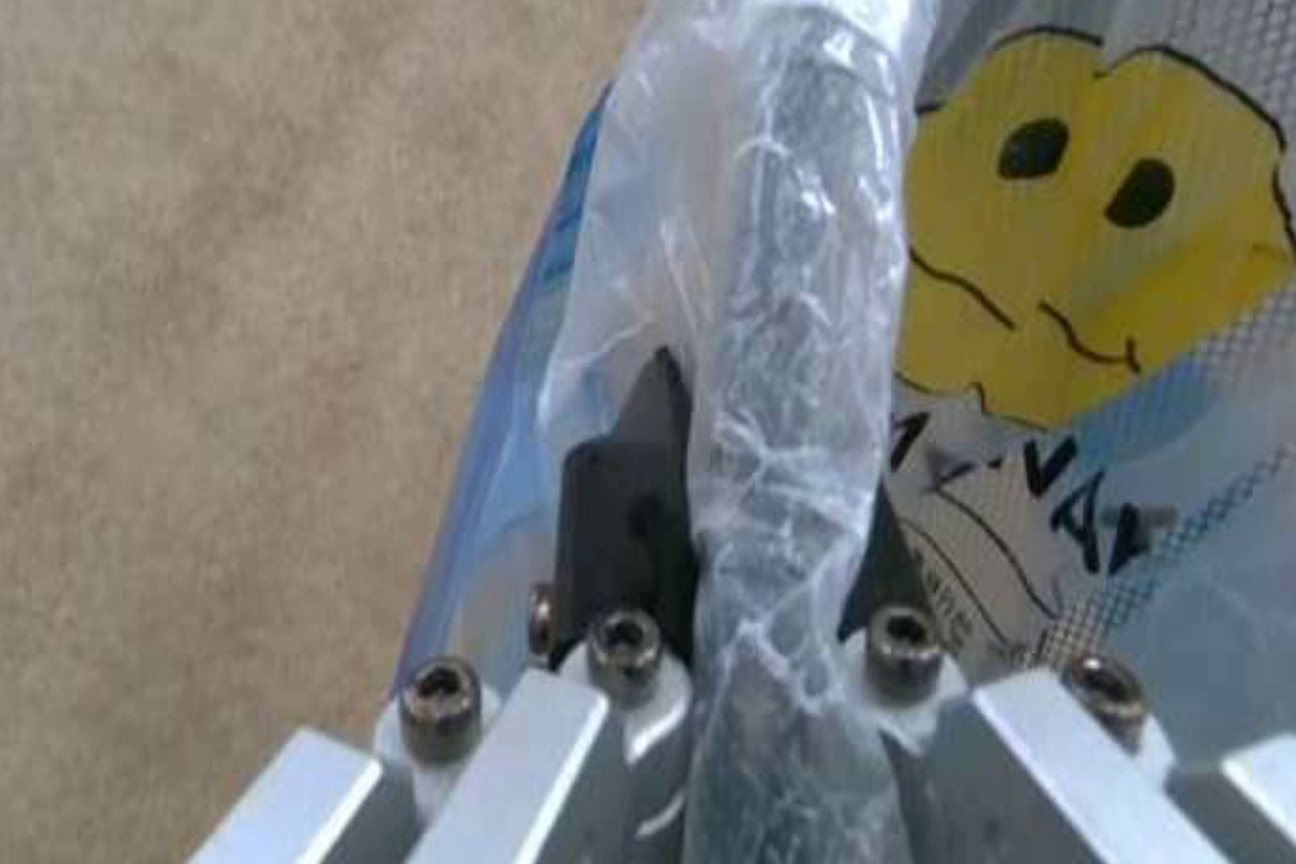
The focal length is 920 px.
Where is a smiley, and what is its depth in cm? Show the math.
Location: (1101, 217)
Edges: (1095, 406), (1110, 67)
Size in pixels = sqrt((1110 - 1095)^2 + (406 - 67)^2) = 339 px
Real size: about 7.0 cm
Depth = focal length * real size / size in pixels = 920 * 7.0 / 339 = 19.0 cm
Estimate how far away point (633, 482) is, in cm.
11.5
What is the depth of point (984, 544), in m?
0.26
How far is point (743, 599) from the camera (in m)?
0.10
